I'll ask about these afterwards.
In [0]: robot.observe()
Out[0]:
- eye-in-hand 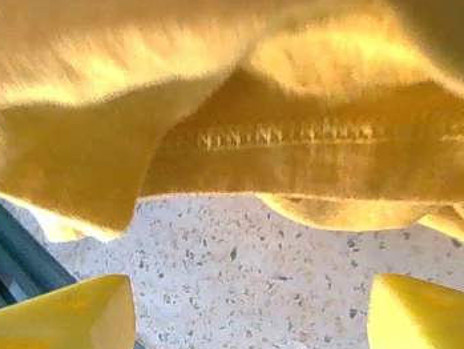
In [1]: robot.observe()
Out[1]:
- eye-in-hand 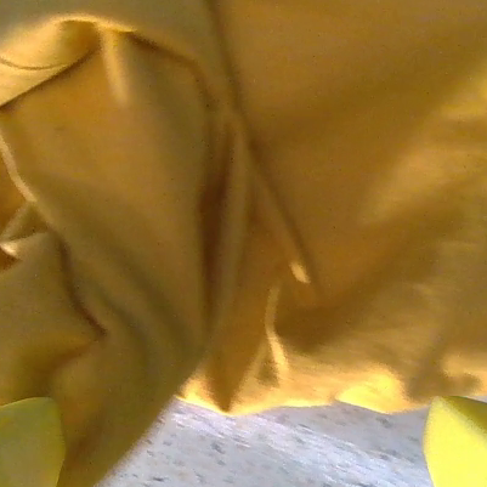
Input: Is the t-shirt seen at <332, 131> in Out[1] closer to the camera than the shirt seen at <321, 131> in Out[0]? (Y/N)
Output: N
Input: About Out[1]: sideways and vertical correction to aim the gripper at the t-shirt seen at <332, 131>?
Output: 1.4 inches to the right; 1.2 inches up
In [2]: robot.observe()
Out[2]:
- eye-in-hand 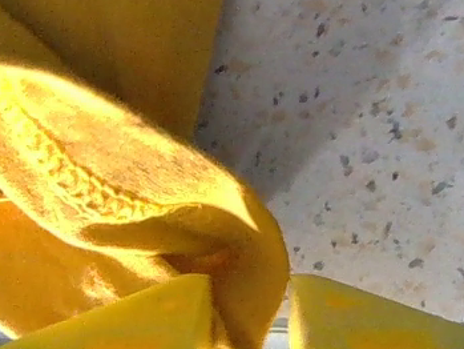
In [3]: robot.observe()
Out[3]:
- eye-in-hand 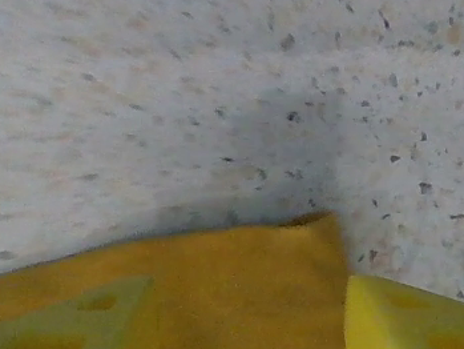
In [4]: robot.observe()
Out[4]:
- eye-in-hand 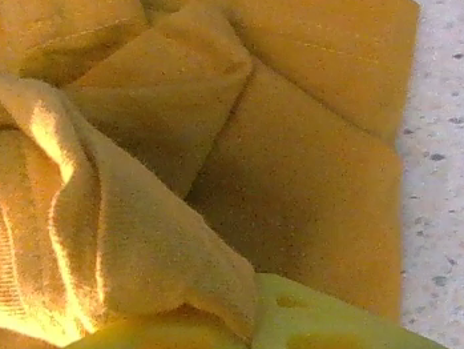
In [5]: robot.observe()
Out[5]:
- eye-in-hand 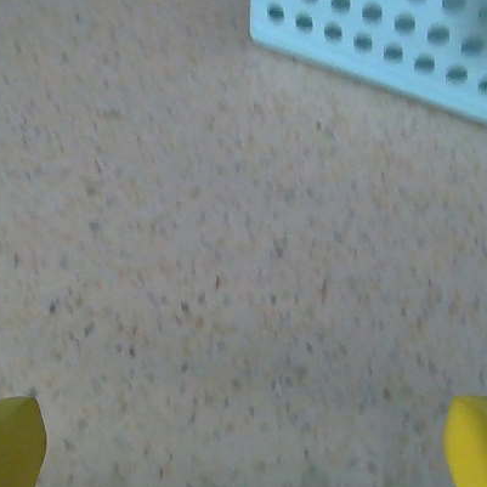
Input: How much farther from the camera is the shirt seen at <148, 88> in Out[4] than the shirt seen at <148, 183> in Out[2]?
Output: 2.4 inches
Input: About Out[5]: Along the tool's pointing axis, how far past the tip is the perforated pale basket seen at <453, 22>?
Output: 5.7 inches
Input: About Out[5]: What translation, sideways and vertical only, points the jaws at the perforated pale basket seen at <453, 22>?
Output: 3.4 inches to the right; 2.7 inches up
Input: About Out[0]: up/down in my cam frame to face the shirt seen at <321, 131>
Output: up
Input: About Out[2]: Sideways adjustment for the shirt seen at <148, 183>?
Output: 0.7 inches to the left
